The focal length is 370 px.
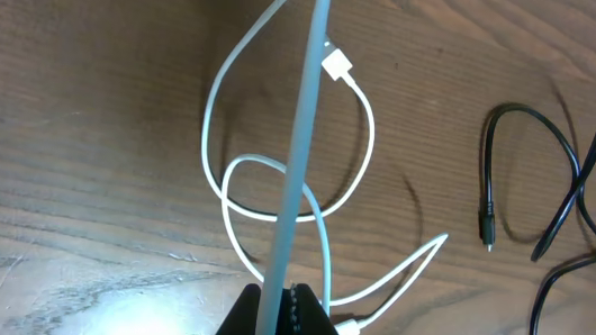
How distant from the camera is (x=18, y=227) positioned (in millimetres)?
166

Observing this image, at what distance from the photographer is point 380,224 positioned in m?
0.24

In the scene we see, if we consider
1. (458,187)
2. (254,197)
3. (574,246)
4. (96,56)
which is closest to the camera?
(96,56)

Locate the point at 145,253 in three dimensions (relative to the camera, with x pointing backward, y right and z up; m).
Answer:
(-0.188, -0.081, -0.046)

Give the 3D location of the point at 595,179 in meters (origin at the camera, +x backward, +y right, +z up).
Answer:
(-0.323, 0.253, -0.010)

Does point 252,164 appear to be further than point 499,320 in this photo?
No

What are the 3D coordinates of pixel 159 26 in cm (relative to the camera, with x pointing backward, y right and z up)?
(-18.8, -7.3, 7.4)

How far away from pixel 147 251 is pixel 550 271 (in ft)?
1.02

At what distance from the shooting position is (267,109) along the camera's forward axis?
0.21 meters

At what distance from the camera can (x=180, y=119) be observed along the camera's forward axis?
7.60 inches

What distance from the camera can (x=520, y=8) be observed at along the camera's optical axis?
28.3 cm

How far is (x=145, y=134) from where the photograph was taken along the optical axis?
0.19 m

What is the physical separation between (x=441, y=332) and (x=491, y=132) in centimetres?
15.0

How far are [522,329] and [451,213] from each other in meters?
0.12

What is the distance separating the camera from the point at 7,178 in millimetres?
164

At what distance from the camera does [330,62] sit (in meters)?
0.22

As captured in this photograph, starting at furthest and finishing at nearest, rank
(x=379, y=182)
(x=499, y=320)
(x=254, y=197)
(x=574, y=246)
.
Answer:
(x=574, y=246) → (x=499, y=320) → (x=379, y=182) → (x=254, y=197)

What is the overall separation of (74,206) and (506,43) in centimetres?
30.6

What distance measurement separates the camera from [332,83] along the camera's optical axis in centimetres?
22.6

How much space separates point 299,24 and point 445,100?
11.6cm

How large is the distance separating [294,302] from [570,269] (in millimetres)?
331

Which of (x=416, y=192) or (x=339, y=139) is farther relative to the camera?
(x=416, y=192)

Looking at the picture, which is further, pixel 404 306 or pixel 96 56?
pixel 404 306
